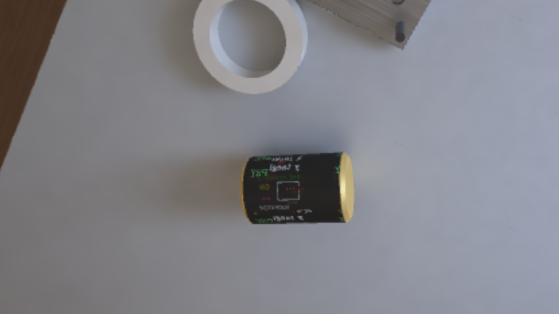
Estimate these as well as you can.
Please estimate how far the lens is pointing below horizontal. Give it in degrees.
60°.
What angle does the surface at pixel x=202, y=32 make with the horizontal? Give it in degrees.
2°.
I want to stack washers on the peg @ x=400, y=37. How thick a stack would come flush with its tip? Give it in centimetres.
5 cm.
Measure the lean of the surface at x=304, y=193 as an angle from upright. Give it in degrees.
69°.
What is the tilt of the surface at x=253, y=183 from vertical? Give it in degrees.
48°.
